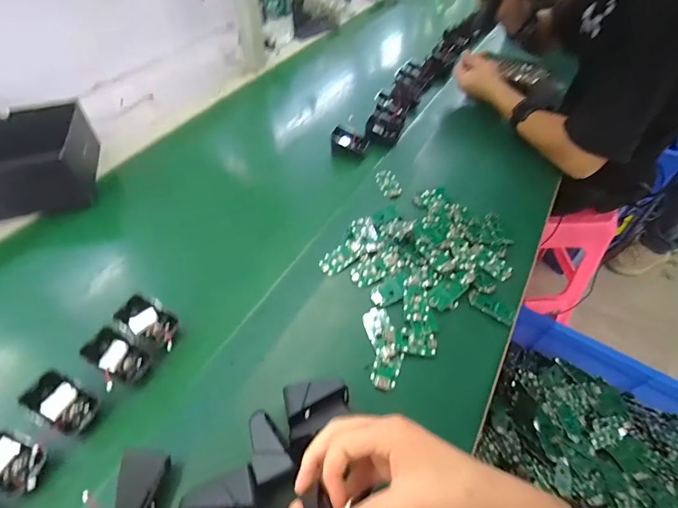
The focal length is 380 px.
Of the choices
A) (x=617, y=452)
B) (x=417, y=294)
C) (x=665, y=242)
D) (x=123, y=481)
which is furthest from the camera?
(x=665, y=242)

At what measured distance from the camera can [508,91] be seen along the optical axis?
73.7cm

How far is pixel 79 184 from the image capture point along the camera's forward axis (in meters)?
0.569

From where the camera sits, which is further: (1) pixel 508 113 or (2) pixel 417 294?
(1) pixel 508 113

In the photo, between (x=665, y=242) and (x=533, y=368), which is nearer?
(x=533, y=368)

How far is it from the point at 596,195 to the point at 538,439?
642 mm

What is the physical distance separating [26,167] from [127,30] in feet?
1.774

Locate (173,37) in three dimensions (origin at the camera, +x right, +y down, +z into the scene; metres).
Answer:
(-0.405, -0.530, 0.938)

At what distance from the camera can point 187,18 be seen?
3.068ft

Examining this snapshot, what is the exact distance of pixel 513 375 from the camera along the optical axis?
777 mm

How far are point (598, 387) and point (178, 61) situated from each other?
1.205m

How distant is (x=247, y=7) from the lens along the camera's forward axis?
0.856 meters

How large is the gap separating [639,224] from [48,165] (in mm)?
1720

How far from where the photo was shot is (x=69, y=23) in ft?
2.822

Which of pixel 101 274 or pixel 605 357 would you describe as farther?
pixel 605 357

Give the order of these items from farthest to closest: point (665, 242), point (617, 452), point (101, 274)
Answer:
point (665, 242) → point (617, 452) → point (101, 274)

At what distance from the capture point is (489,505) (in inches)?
10.11

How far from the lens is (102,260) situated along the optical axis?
0.625m

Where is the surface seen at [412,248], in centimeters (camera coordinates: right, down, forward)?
(10.7, -0.8, 56.1)

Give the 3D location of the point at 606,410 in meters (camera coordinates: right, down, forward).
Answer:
(0.522, 0.306, 0.749)

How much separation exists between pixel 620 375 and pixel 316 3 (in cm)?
124.3

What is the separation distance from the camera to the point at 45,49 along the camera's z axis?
33.76 inches

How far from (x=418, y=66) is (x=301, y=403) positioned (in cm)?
84.3
